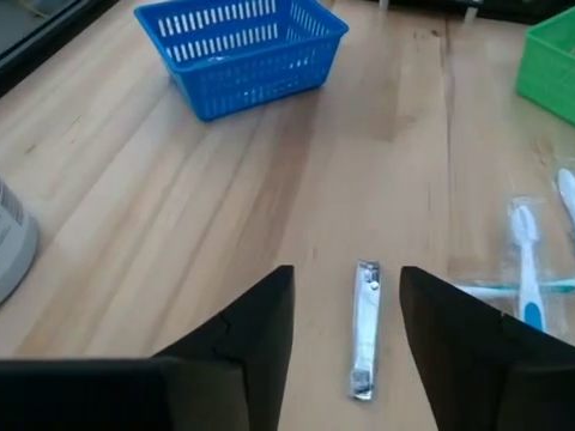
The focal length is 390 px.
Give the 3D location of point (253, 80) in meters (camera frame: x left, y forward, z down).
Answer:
(0.028, 0.322, -0.111)

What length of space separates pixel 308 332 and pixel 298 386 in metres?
0.030

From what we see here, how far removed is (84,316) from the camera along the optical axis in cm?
22.7

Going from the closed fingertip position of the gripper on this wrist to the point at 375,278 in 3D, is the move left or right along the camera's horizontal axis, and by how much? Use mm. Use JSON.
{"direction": "right", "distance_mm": 36}

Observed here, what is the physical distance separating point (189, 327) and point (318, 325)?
7.3cm

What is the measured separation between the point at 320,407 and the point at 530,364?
0.532 feet

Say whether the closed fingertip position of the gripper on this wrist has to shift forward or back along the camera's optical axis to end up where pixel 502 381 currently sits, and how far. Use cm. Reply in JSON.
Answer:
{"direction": "back", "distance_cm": 5.2}

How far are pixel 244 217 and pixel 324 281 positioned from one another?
2.87 inches

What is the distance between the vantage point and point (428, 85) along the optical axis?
0.375 m

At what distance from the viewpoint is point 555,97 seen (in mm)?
336

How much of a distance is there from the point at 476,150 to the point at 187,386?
0.331m

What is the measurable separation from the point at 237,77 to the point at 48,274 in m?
0.192

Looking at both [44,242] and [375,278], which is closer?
[375,278]

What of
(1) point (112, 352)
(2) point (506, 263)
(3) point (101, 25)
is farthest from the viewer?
(3) point (101, 25)

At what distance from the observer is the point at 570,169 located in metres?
0.304

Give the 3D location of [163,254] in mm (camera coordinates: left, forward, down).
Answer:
(79, 253, 25)

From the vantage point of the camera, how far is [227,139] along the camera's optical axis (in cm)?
32.2

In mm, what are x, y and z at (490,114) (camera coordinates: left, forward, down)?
(-189, 347, -94)

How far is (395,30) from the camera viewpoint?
17.50 inches

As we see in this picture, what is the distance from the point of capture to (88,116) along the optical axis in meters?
0.339

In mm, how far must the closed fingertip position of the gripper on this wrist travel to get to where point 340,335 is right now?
121

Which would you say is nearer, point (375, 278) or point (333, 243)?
point (375, 278)

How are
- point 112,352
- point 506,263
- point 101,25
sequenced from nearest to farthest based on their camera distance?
point 112,352
point 506,263
point 101,25

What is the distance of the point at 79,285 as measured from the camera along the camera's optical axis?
239 mm

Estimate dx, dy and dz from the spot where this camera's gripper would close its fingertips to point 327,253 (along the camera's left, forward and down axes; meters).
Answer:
(-0.009, 0.145, 0.005)

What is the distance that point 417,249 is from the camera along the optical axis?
0.255 metres

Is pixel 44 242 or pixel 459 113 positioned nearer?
pixel 44 242
